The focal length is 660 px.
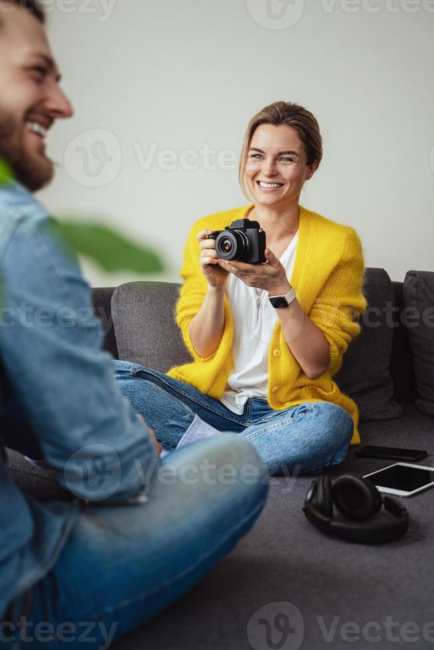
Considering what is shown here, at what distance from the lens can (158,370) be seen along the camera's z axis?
2.09 meters

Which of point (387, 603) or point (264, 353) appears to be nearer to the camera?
point (387, 603)

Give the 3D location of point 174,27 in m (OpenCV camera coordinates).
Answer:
(-0.15, -1.09, 2.41)

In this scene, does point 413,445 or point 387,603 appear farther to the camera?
point 413,445

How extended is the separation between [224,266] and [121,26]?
1238 millimetres

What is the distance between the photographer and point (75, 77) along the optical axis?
2.44 metres

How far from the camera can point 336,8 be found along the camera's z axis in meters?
2.35

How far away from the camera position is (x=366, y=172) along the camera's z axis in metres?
2.41

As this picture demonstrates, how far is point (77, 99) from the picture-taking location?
2459mm

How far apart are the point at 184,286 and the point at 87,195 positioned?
2.62ft

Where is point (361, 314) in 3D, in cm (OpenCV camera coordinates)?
(47, -4, 212)

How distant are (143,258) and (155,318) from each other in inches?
73.0

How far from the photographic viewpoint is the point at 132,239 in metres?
0.25

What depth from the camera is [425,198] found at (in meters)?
2.42

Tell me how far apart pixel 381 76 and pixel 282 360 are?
1.25m

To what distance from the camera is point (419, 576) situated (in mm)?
1103

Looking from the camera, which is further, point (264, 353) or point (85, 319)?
point (264, 353)

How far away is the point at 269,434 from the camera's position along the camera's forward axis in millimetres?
1625

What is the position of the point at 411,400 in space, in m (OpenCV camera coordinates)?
(0.68, 0.26, 2.31)

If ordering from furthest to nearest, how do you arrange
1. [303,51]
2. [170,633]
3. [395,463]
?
1. [303,51]
2. [395,463]
3. [170,633]

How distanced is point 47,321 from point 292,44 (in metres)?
2.05

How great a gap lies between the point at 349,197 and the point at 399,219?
0.21 meters

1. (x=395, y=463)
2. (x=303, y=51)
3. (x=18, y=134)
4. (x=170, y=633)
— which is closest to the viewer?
(x=18, y=134)
